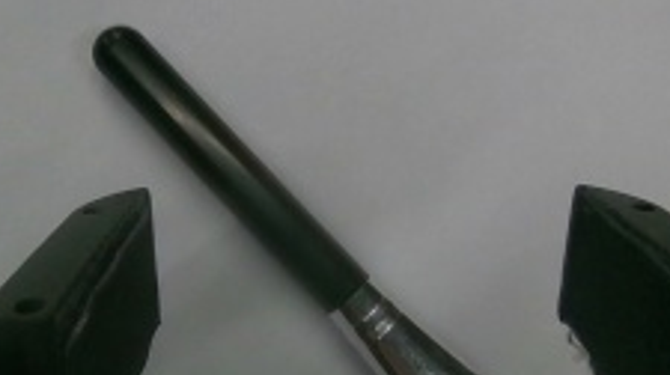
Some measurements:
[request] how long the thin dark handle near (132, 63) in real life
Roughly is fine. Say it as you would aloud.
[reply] Seventy-three millimetres.
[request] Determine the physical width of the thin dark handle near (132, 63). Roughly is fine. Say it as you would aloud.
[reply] Eleven millimetres.
